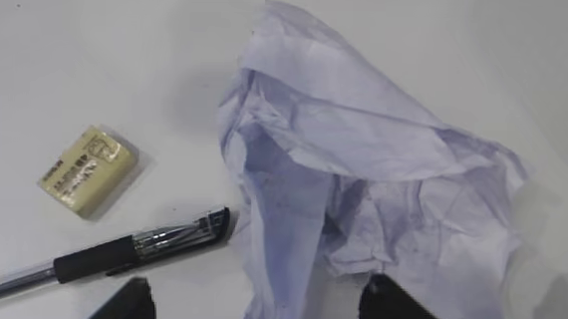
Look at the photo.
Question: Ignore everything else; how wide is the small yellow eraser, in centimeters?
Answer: 3.2 cm

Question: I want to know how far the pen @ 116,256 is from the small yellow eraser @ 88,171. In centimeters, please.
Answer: I get 3.6 cm.

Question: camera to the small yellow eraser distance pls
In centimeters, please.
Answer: Close to 19.2 cm.

